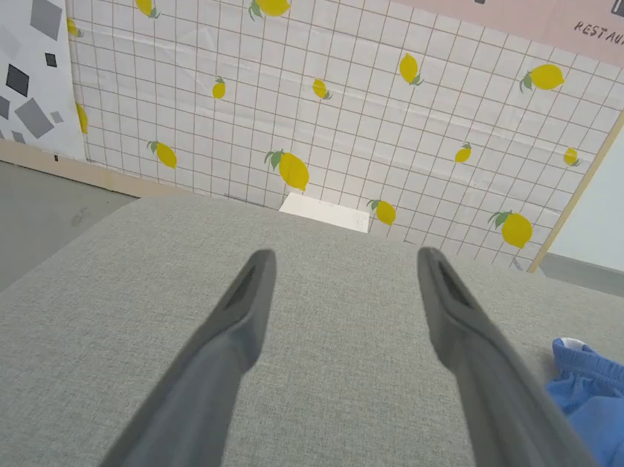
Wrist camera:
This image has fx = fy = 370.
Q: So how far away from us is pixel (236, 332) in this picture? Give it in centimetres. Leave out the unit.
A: 8.0
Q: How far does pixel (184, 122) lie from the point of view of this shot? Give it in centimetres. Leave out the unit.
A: 90.3
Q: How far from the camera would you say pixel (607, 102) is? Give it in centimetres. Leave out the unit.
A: 70.8
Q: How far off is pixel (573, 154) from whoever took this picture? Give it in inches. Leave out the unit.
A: 30.3
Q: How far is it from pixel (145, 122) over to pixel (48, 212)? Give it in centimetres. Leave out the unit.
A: 34.8
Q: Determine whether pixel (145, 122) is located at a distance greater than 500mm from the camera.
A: yes
